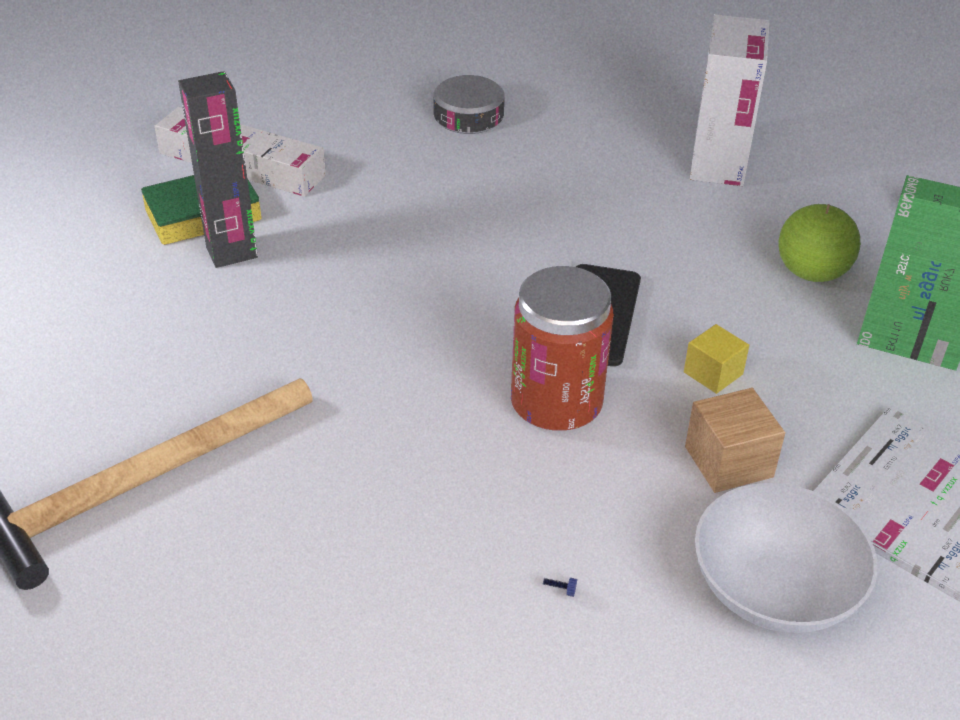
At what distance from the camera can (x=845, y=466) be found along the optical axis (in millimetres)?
1081

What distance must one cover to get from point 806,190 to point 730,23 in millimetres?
205

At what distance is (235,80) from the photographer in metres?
1.563

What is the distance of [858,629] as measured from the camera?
96.7 centimetres

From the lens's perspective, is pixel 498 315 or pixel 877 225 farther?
pixel 877 225

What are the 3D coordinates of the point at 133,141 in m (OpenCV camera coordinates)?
(-0.406, -0.256, 1.458)

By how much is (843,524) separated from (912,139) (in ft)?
2.186

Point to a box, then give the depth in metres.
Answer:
[219, 167], 1.210 metres

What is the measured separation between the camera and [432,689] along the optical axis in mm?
923

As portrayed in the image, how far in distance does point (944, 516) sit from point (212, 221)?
73.9 cm

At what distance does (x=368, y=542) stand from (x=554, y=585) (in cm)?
15.8

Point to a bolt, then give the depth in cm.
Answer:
[563, 585], 98.4 cm

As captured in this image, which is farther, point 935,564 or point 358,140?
point 358,140

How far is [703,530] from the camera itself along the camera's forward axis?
3.245 ft

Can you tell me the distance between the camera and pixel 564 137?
1477 millimetres

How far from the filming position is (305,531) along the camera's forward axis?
1.031 metres

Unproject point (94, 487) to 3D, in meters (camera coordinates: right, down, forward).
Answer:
(-0.320, 0.106, 1.032)

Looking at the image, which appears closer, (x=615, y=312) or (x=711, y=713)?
(x=711, y=713)

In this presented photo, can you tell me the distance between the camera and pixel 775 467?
1073 millimetres
